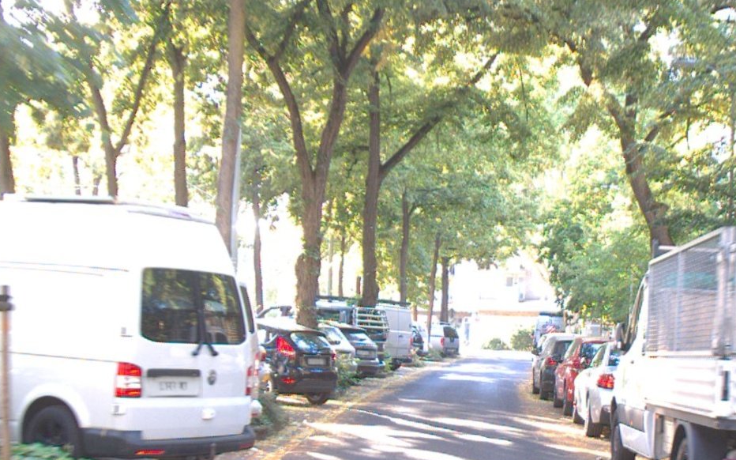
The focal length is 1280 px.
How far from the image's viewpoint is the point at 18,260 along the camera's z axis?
12.0 m

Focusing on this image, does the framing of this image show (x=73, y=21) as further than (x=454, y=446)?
No

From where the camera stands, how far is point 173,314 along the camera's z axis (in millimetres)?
11547

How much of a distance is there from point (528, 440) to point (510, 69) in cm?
1747

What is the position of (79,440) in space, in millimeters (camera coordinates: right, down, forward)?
(-2501, 1744, 11122)

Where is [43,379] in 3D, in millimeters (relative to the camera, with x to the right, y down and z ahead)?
(-2878, 1266, 11412)

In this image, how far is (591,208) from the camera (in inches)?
2831

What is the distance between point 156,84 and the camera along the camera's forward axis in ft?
109

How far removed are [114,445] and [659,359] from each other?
4.97m

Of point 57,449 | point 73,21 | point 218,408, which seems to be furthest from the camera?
point 218,408

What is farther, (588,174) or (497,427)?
(588,174)

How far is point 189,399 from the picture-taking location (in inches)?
451

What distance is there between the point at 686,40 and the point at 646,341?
12.2m

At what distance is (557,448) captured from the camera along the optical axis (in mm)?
16617

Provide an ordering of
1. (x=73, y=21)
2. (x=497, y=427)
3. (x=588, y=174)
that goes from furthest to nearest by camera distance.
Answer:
(x=588, y=174) → (x=497, y=427) → (x=73, y=21)

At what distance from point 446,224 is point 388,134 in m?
17.6

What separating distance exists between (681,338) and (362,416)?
445 inches

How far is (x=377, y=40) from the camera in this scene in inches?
1253

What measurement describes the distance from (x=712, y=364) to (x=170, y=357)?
469 centimetres

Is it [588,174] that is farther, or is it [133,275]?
[588,174]

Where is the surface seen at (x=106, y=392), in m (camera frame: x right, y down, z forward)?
(-2.25, 1.34, 11.02)

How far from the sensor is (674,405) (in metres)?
10.9

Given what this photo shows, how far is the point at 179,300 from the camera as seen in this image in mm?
11575
